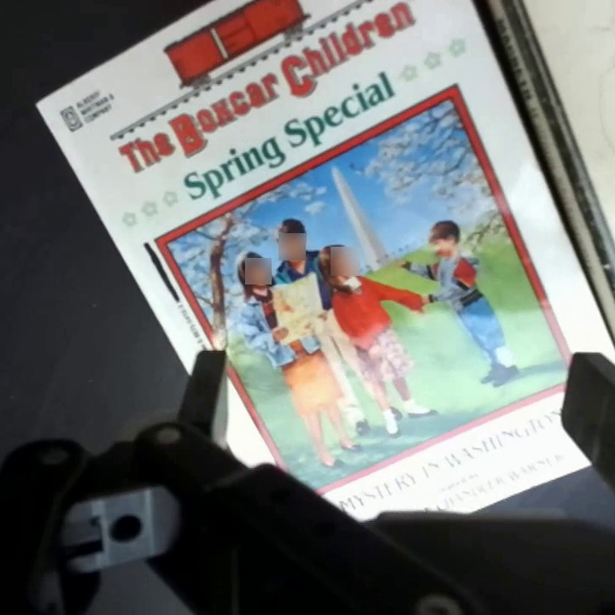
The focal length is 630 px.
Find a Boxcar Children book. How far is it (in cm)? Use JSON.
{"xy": [303, 165], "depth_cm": 21.0}
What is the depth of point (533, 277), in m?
0.216
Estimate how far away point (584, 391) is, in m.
0.149
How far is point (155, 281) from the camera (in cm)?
22.2
